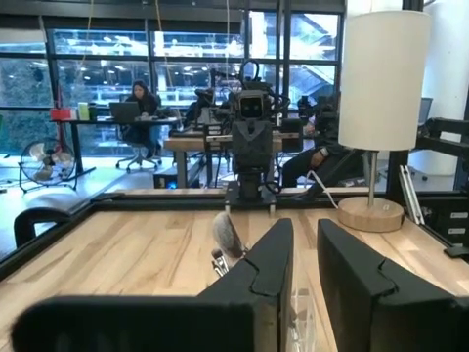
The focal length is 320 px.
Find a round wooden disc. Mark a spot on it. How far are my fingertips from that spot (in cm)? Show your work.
Where the fingertips would meet: pixel (306, 234), depth ≈ 11.0 cm
Round wooden disc: pixel (380, 218), depth ≈ 65.6 cm
Ahead = object depth - fingertip depth = 65.6 - 11.0 = 54.6 cm
Right of the fingertips ≈ 20.4 cm
Down from the fingertips ≈ 6.3 cm
Distance = √(ahead² + right² + down²) = √(54.6² + 20.4² + 6.3²) = 58.6 cm
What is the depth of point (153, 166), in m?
4.351
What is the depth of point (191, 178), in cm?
255.4
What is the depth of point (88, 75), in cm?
433.6
